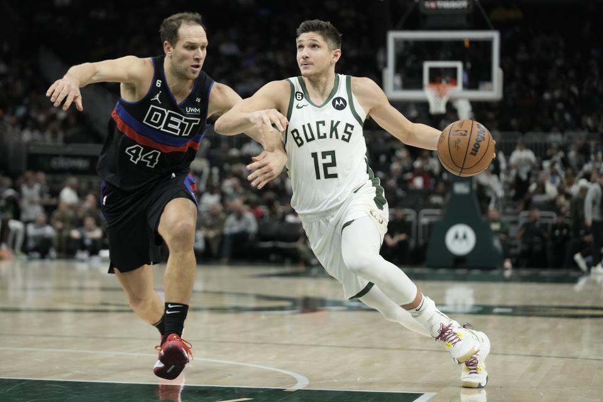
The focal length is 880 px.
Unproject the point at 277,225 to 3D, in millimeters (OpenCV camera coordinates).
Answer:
(-513, 520, 18906)

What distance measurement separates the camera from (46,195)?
21203 mm

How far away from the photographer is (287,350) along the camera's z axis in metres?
6.84

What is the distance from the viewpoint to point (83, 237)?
1995 centimetres

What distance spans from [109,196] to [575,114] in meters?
18.1

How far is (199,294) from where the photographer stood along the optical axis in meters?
11.9

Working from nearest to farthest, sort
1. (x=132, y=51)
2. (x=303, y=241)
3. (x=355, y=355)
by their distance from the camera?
1. (x=355, y=355)
2. (x=303, y=241)
3. (x=132, y=51)

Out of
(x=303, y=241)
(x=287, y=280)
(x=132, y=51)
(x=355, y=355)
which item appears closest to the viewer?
(x=355, y=355)

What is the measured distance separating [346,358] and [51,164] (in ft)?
57.5

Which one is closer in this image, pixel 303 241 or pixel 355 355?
pixel 355 355

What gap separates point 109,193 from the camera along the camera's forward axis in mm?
6070

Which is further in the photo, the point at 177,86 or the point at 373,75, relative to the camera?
the point at 373,75

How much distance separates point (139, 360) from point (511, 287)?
8.10 metres

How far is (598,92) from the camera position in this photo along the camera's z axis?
22.4 metres

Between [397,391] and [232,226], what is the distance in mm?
14032

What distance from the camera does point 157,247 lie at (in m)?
6.10

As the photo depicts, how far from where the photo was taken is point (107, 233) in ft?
20.2

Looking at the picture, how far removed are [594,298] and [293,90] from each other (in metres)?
7.15

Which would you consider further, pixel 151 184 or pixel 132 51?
pixel 132 51

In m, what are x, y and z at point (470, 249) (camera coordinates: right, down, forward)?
(3.19, 0.91, 16.62)

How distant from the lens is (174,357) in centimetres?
513

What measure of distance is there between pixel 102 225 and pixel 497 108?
10450 millimetres

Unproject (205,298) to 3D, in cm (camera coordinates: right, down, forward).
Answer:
(-124, 125, 1134)
